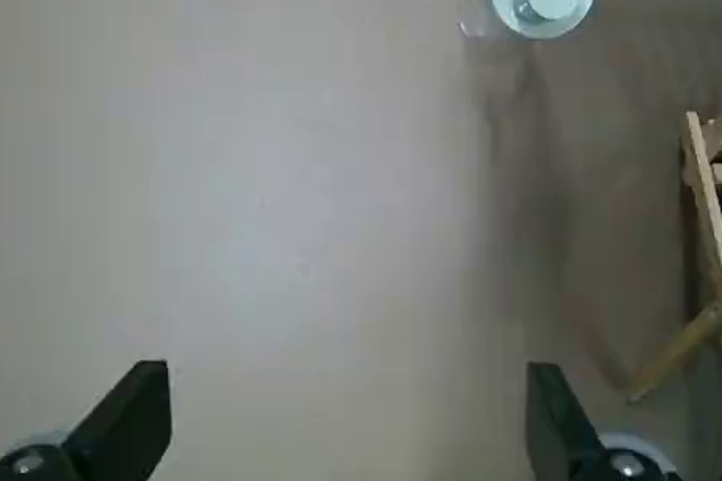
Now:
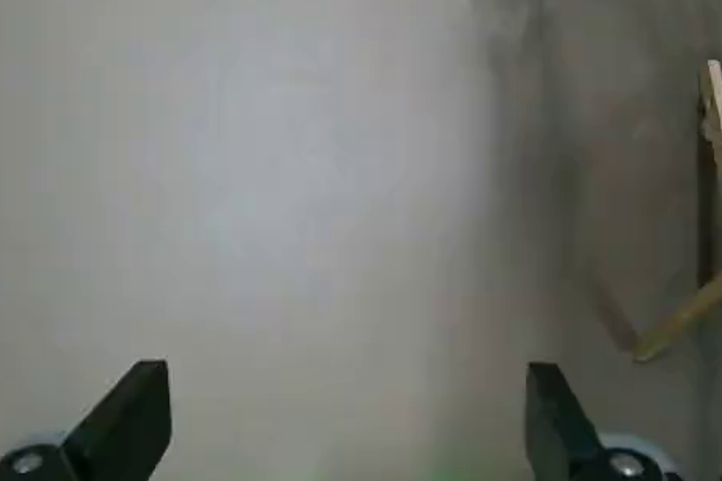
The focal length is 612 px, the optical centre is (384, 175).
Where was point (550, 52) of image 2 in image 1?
[539, 104]
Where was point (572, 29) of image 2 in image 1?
[559, 82]
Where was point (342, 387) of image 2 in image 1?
[341, 428]
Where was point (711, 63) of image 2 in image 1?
[689, 114]
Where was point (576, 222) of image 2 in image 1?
[567, 264]
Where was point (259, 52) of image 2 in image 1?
[268, 102]
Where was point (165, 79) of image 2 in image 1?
[179, 126]
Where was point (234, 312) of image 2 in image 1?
[237, 351]
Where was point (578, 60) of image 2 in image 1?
[566, 111]
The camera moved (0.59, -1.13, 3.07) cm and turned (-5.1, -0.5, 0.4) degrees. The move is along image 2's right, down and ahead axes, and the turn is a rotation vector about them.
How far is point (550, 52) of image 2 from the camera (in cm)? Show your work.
Same point in image 1: (539, 104)
Lens distortion: small
Without the rotation = (539, 104) rotated by (5.1, 0.5, -0.4) degrees = (546, 47)
Parallax in y = 47 − 52 = -5 px, too small to triangulate
Estimated depth ≈ 53.9 cm
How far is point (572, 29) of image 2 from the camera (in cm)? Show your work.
Same point in image 1: (559, 82)
Lens distortion: small
Without the rotation = (559, 82) rotated by (5.1, 0.5, -0.4) degrees = (567, 24)
Parallax in x = 567 − 572 = -5 px, too small to triangulate
Estimated depth ≈ 53.3 cm
